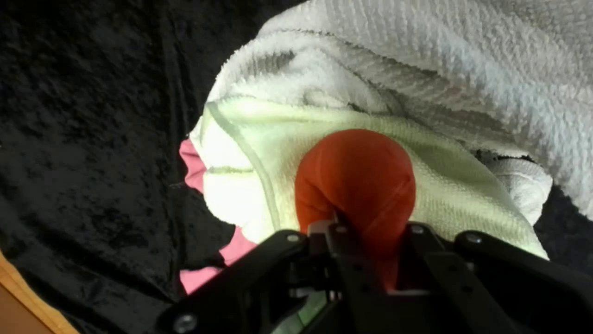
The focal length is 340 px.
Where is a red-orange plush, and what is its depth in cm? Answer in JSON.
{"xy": [355, 174], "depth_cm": 13.9}
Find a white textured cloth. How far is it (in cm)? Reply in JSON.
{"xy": [474, 66], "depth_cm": 14.4}
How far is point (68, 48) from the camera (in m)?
0.285
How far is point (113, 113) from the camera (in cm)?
30.4
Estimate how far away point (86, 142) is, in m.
0.324
